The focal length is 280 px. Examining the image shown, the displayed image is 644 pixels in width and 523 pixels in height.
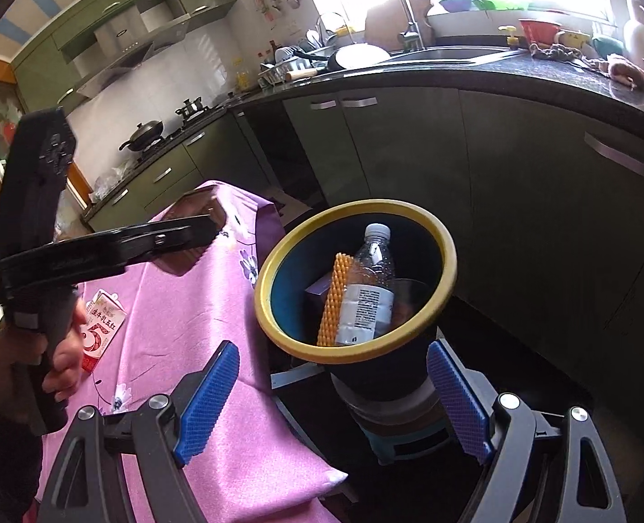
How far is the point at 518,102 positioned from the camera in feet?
0.996

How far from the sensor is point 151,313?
0.311 m

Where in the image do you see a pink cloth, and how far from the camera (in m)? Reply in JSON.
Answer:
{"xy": [173, 318], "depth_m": 0.284}

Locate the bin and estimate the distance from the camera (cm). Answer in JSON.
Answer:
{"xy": [355, 207], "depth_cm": 38.7}

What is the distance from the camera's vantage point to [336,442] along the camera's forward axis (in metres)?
0.716

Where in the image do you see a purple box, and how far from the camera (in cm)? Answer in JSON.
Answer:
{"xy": [319, 292], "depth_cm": 37.9}

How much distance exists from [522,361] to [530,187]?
22.83 inches

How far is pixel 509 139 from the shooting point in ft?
1.211

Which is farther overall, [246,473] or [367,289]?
[367,289]

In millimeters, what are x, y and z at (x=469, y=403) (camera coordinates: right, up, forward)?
(46, -44, 69)

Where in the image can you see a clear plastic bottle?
(371, 287)

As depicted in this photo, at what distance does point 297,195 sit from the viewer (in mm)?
1735

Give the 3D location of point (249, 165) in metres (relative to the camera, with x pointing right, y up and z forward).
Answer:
(-0.539, 0.710, 1.926)

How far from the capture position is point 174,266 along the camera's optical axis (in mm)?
150

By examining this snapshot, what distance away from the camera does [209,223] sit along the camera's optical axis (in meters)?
0.158

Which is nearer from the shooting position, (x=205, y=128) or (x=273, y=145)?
(x=273, y=145)

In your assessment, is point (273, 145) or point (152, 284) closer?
point (152, 284)

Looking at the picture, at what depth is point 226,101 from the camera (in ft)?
5.960

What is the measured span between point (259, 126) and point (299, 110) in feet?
1.944

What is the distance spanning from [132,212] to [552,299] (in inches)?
87.46

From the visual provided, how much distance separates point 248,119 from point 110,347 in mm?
1537
